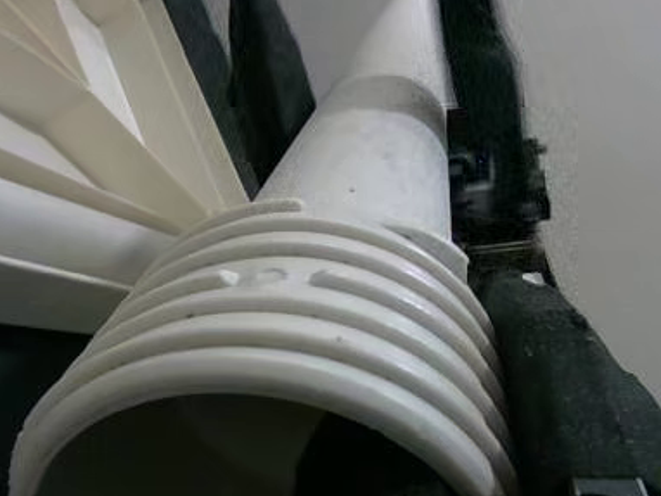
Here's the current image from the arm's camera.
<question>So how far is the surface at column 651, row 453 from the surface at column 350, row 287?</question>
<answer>Approximately 3 centimetres.</answer>
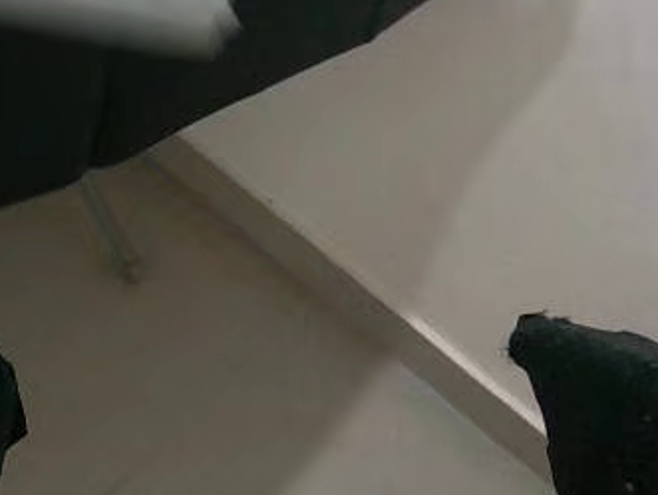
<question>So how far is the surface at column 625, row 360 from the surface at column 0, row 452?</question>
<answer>Approximately 7 centimetres.</answer>
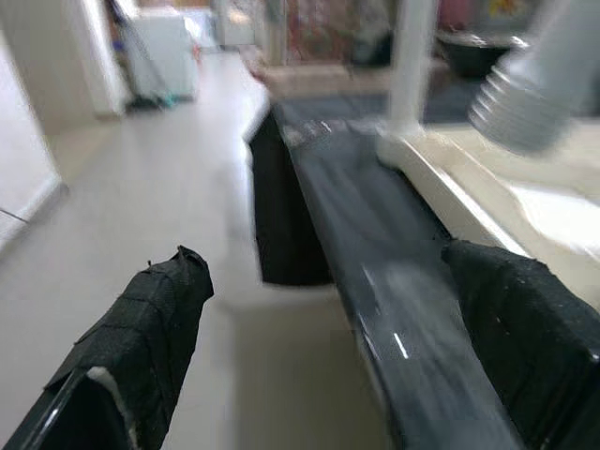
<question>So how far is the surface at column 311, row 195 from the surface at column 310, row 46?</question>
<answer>Approximately 82 centimetres.</answer>
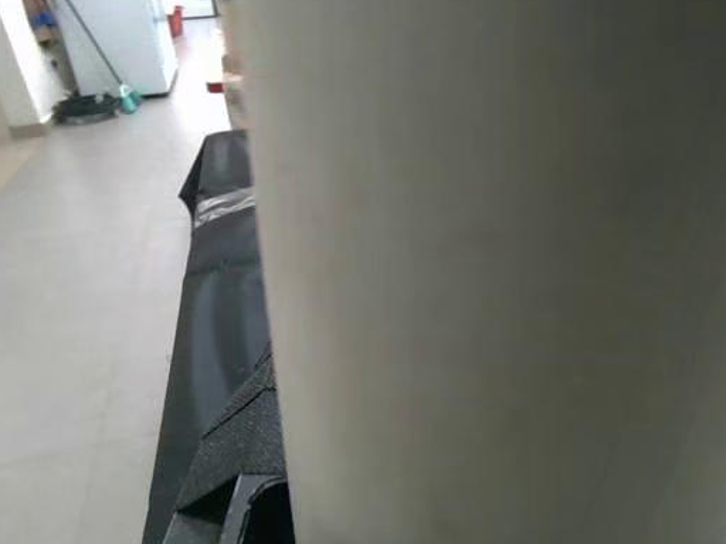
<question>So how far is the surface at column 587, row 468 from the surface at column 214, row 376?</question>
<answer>Approximately 33 centimetres.</answer>
